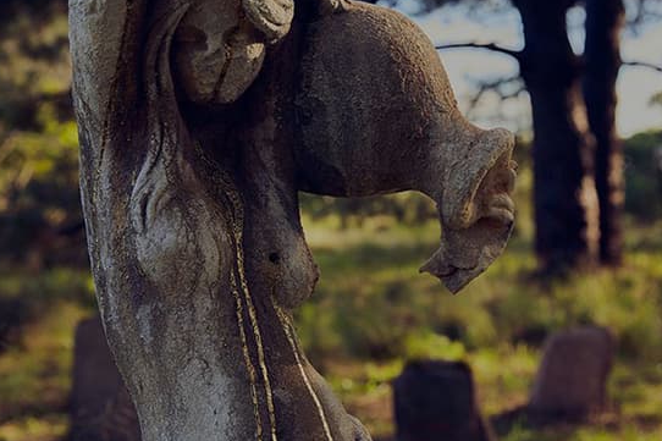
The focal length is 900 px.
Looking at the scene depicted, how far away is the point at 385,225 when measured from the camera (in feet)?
18.6

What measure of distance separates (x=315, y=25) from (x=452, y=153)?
34 cm

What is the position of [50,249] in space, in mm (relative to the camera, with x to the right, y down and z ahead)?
(-2287, 239, 7314)

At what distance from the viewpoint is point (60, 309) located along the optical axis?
8444 millimetres

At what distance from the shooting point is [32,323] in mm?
8220

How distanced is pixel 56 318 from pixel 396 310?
3168 millimetres

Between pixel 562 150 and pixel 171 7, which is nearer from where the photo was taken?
pixel 171 7

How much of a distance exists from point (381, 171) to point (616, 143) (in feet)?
28.9

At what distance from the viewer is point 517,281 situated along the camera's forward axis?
30.4ft

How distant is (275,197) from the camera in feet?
5.30

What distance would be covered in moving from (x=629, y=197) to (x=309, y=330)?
15637 millimetres

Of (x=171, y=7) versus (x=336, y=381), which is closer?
(x=171, y=7)

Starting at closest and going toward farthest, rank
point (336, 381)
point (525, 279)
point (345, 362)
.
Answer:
point (336, 381) < point (345, 362) < point (525, 279)

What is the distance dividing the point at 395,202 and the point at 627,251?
7.26 m

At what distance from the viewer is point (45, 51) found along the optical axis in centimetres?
907

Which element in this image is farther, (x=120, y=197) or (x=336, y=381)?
(x=336, y=381)

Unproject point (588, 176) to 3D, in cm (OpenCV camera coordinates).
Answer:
(247, -42, 859)

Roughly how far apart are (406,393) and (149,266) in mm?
3625

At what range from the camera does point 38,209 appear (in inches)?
317

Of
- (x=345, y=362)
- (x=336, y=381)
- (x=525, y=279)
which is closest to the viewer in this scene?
(x=336, y=381)

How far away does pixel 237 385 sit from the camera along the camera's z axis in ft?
4.83

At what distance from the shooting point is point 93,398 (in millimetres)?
5541

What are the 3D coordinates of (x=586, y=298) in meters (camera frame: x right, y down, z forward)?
(2.38, 0.73, 8.36)
